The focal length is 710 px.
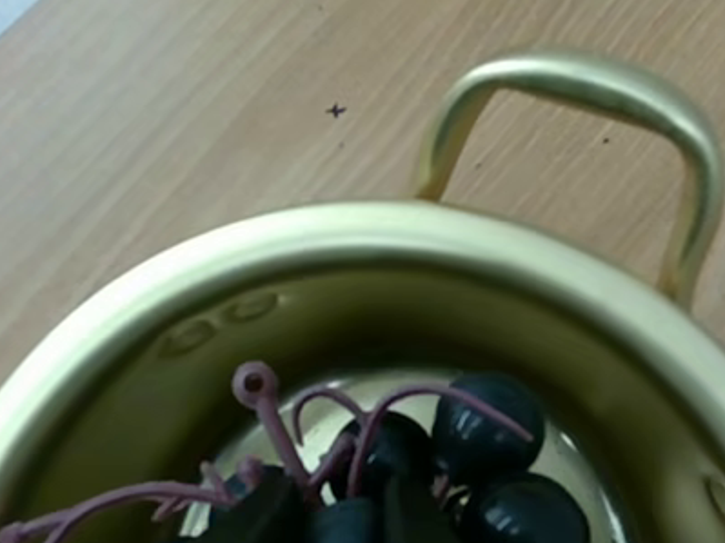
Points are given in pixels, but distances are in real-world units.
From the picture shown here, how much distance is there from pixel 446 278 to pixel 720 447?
5.8 cm

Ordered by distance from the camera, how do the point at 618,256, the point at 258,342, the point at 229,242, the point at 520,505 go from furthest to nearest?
1. the point at 618,256
2. the point at 258,342
3. the point at 229,242
4. the point at 520,505

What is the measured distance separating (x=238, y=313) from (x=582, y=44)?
0.139 meters

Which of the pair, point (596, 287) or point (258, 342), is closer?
point (596, 287)

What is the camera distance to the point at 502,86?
0.125m

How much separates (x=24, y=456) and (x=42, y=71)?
0.488ft

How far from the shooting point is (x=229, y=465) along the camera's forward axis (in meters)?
0.185

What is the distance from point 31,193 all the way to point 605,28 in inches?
7.27

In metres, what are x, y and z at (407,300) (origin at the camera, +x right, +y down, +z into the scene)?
(0.010, 0.006, 0.148)

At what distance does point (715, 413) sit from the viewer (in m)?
0.116

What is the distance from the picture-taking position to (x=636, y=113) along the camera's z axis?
4.60 inches

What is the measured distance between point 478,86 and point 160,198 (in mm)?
127

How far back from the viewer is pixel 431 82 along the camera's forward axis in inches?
8.61

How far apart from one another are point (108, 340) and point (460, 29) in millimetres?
145

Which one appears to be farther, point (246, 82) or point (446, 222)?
point (246, 82)

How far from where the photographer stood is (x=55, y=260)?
8.82 inches

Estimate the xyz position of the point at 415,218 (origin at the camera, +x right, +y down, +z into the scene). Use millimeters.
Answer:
(10, -10, 130)

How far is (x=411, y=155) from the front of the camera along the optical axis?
0.214 m

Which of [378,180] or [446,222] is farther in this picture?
[378,180]

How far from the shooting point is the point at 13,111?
238mm

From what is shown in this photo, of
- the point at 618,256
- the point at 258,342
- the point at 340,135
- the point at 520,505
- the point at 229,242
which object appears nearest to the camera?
the point at 520,505

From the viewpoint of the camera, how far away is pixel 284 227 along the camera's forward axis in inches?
5.31

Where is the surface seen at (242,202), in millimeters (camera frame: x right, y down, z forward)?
(-36, -21, 219)
